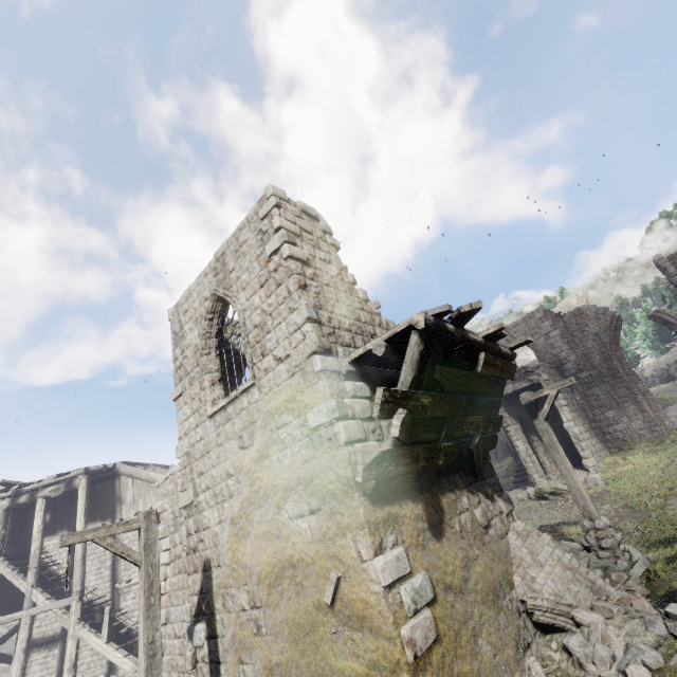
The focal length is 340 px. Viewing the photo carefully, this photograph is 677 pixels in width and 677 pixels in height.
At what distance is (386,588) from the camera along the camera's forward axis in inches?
190

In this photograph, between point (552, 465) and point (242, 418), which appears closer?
point (242, 418)

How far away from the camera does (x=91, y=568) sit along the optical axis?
17.4m

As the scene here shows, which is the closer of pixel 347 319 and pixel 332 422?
pixel 332 422

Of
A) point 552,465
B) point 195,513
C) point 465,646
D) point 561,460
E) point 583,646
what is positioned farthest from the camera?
point 552,465

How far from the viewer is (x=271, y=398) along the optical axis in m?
7.13

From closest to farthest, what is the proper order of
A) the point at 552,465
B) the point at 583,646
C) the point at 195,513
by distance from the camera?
the point at 583,646 < the point at 195,513 < the point at 552,465

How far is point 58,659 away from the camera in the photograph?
51.6 ft

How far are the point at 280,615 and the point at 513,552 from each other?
537 centimetres

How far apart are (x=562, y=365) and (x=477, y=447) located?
20638mm

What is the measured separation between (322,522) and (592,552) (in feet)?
25.4

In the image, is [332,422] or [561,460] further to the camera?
[561,460]

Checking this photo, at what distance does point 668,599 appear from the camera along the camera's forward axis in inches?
255

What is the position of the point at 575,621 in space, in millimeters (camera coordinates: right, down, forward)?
(4662, 5554, 6645)

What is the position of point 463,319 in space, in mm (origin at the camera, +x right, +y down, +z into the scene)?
(2413, -356, 6516)

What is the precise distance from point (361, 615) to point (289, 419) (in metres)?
3.26

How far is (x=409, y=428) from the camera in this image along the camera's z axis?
5801 millimetres

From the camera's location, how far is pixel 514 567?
7.52 meters

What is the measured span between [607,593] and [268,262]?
33.6 feet

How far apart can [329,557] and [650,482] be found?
15.0 metres

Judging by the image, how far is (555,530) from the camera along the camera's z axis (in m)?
12.8

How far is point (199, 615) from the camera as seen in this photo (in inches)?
302

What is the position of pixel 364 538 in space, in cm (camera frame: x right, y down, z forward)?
(39, 302, 510)
